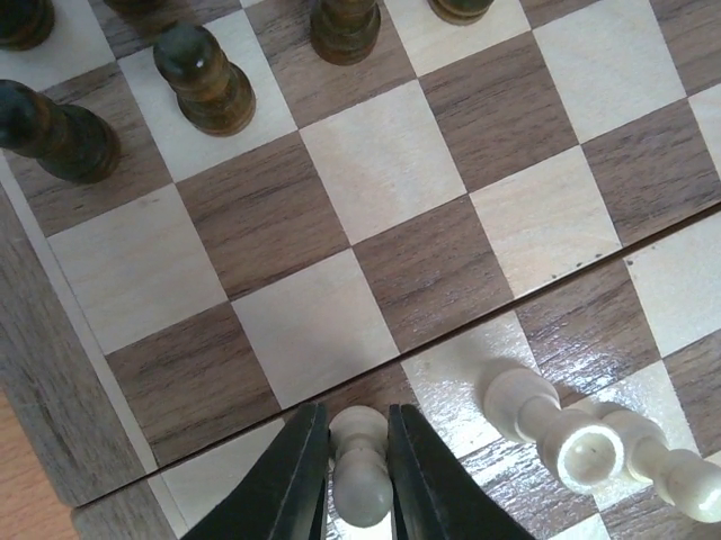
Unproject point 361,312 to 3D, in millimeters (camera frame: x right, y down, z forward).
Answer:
(1, 9, 104)

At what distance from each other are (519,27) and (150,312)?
11.0cm

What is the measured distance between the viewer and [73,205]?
0.320ft

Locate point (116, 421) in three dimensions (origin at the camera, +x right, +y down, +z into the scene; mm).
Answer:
(-55, 34, 100)

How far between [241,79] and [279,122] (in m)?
0.01

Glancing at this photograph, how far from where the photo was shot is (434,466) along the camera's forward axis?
64 mm

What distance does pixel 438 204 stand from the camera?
104mm

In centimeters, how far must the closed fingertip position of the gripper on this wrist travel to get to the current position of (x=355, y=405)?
1.0

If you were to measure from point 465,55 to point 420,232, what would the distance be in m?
0.04

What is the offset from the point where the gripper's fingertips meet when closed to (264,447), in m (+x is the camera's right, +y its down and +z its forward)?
(-0.022, 0.007, 0.008)

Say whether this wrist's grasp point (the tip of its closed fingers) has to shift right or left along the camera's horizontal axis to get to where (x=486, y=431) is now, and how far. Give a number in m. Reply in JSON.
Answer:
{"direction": "right", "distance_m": 0.031}

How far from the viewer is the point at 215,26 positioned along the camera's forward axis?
0.325 ft

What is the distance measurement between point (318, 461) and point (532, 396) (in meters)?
0.05

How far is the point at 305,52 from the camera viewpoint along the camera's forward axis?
101 mm

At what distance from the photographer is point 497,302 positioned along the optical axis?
4.19 inches

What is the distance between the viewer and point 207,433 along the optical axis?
102 millimetres

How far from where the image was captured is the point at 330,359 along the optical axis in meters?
0.10

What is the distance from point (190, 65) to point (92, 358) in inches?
2.67

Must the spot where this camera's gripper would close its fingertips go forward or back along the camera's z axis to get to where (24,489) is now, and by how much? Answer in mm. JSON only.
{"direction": "forward", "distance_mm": 28}

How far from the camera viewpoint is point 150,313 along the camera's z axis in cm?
10.0

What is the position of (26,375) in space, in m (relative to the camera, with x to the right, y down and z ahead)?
(-0.074, 0.023, 0.098)

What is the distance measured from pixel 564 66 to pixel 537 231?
40 millimetres
